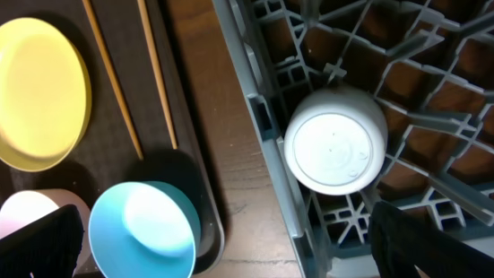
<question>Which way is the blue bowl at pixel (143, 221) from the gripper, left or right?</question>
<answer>Left</answer>
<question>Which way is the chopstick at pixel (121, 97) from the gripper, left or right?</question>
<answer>Left</answer>
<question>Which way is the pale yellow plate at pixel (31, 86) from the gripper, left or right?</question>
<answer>Left</answer>
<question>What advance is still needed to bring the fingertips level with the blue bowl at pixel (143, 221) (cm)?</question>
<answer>About 17.9 cm</answer>
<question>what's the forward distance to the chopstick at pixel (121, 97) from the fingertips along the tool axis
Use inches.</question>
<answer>About 9.3 in</answer>
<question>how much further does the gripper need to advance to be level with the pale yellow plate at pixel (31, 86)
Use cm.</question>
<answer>About 27.7 cm</answer>
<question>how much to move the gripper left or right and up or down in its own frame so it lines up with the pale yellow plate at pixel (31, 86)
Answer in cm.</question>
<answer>Left 23.9 cm and down 3.9 cm</answer>
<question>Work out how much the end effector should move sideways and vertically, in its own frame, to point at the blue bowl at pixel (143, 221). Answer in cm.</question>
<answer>Left 8.7 cm and down 16.7 cm</answer>
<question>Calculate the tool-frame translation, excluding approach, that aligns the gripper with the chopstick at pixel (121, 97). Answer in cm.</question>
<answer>Left 11.2 cm and down 3.9 cm</answer>
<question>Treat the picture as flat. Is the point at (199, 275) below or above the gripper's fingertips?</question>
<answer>Below</answer>
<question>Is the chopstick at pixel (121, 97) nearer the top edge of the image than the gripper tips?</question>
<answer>Yes</answer>
